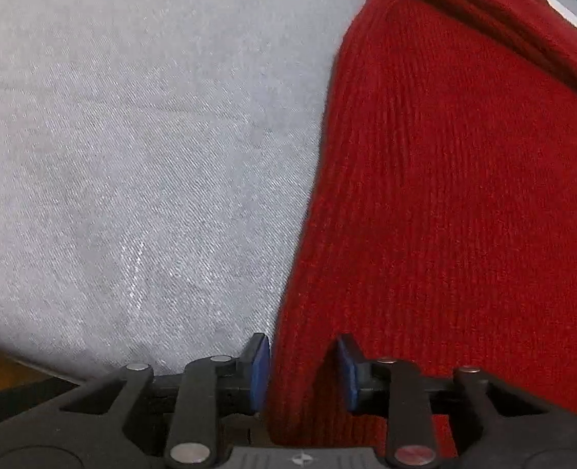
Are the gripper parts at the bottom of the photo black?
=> Yes, they are black.
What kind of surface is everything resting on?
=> It is resting on a flat surface covered in light grey fabric.
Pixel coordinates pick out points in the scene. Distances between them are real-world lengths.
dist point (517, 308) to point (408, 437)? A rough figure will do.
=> I get 18 cm.
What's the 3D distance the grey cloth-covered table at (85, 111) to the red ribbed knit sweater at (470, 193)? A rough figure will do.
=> It comes to 24 cm.
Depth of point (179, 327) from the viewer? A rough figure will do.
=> About 17 cm.
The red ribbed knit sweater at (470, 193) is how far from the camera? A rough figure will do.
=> Roughly 22 cm.
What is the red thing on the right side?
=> It is a piece of red ribbed knit fabric, possibly a garment such as a sweater.
